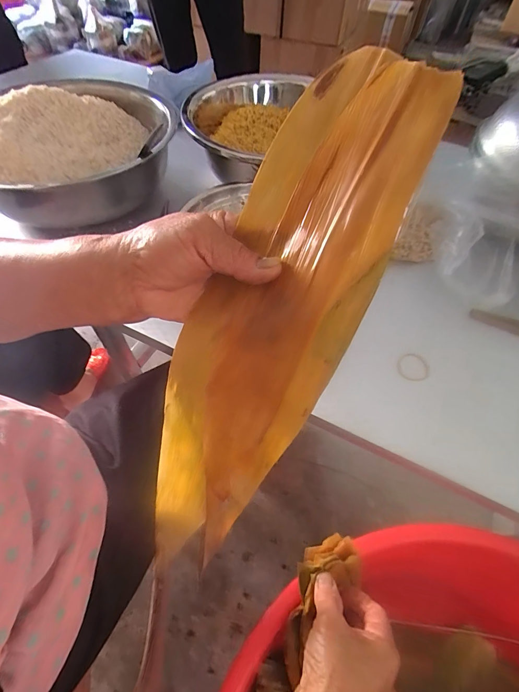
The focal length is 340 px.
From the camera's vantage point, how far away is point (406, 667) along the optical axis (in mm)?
434

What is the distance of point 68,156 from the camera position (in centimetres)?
58.6

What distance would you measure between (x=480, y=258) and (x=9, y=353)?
0.966 meters

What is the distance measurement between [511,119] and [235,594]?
1.039 meters

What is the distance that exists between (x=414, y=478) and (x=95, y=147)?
0.995m

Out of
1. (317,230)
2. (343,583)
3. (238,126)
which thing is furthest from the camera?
(238,126)

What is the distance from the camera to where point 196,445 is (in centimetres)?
28.5

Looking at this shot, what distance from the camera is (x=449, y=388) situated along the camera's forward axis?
0.520m

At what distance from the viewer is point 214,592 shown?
2.426ft

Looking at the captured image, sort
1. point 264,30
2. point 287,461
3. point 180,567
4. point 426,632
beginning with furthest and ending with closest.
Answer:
point 264,30 → point 287,461 → point 180,567 → point 426,632

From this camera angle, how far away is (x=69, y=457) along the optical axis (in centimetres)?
31.9

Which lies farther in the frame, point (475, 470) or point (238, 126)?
point (238, 126)

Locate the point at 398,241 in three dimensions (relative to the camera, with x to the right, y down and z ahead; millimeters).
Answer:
(226, -169, 549)

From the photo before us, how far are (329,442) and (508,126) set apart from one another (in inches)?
29.72

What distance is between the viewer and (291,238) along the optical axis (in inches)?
7.97

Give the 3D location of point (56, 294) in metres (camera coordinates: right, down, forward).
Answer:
(-0.137, -0.035, 0.229)

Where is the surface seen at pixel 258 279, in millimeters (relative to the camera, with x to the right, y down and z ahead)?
(-1, -40, 201)

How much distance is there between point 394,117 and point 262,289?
112mm

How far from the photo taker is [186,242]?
0.191 metres

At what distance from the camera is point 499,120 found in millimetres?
561

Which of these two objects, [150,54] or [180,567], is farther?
[150,54]

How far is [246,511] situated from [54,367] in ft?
1.887

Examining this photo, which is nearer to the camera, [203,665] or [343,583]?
[343,583]
